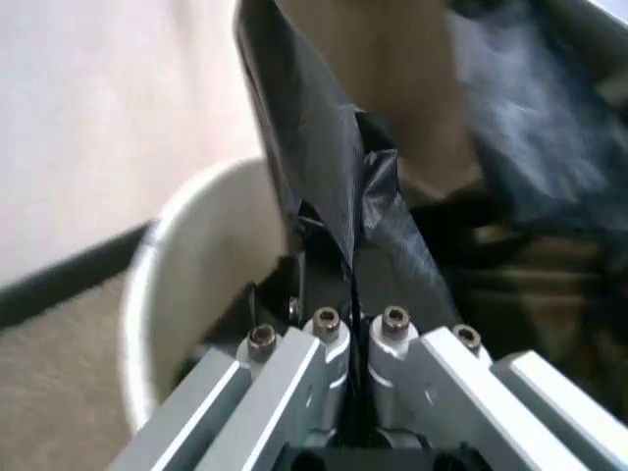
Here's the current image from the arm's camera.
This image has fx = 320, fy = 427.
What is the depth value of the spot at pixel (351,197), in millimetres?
115 millimetres or so.
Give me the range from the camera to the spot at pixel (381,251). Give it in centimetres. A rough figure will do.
The camera is 12 centimetres from the spot at pixel (381,251).
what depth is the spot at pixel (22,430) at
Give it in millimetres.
358 millimetres or so.
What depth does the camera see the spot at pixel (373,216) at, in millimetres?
Estimated at 125 millimetres.
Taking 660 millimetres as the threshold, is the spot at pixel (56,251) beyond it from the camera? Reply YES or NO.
NO.
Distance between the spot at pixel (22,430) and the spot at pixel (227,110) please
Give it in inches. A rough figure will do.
It's about 16 inches.
